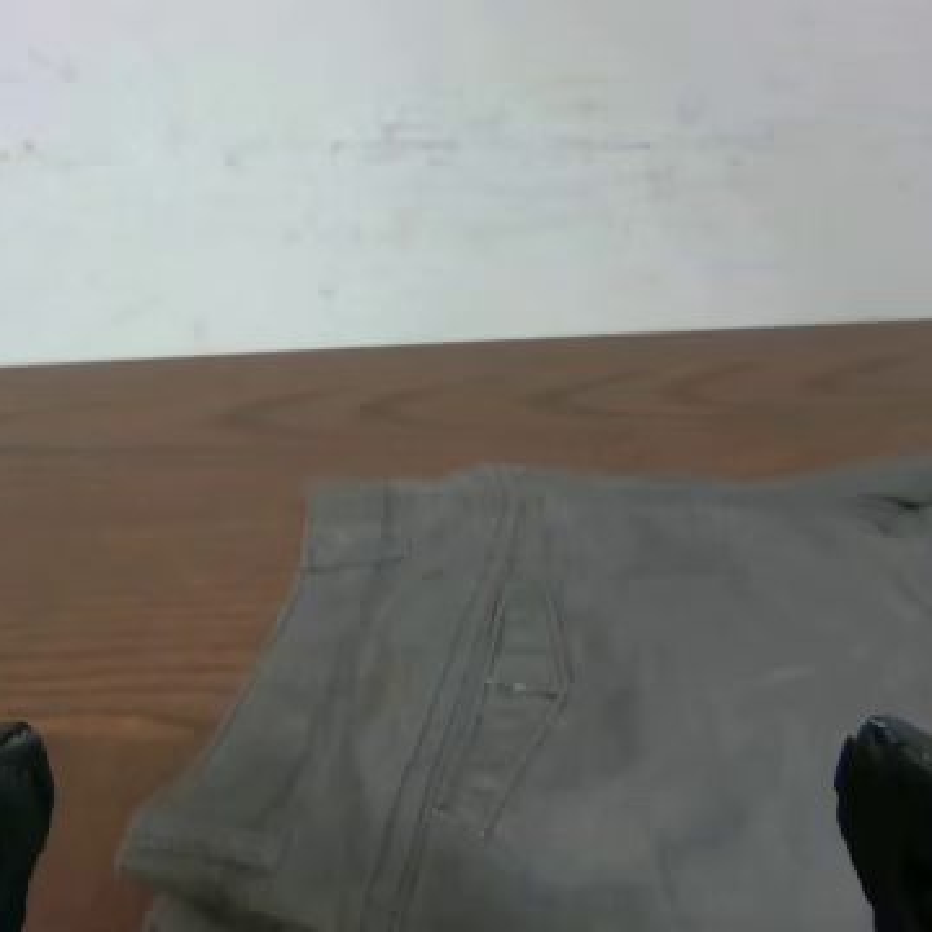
L/R offset to the grey shorts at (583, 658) from the tips? In cm, please. Use signs: + is right. -> 5.5
In gripper-forward terms, how far away is the grey shorts from the tips? In cm, please. -> 20.6
